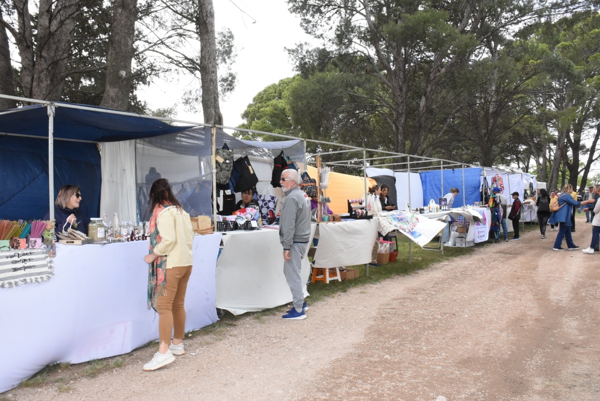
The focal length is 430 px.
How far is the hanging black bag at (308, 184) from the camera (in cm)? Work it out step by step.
Opposite edges: (303, 172), (315, 196)
Physical size ≈ 35.5 cm
Size in the image = √((315 - 303)² + (196 - 172)²) = 27 px
Distance = focal length × physical size / size in the image = 430 × 35.5 / 27 = 565.4 cm
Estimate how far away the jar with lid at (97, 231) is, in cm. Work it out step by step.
Opposite edges: (97, 217), (97, 242)
Physical size ≈ 18.9 cm
Size in the image = 242 - 217 = 25 px
Distance = focal length × physical size / size in the image = 430 × 18.9 / 25 = 325.1 cm
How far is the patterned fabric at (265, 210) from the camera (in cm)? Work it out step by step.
Opposite edges: (267, 194), (265, 224)
Physical size ≈ 39.6 cm
Size in the image = √((267 - 265)² + (224 - 194)²) = 30 px
Distance = focal length × physical size / size in the image = 430 × 39.6 / 30 = 567.6 cm
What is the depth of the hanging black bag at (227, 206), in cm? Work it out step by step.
Opposite edges: (231, 193), (225, 215)
Physical size ≈ 28.6 cm
Size in the image = √((231 - 225)² + (215 - 193)²) = 23 px
Distance = focal length × physical size / size in the image = 430 × 28.6 / 23 = 534.7 cm
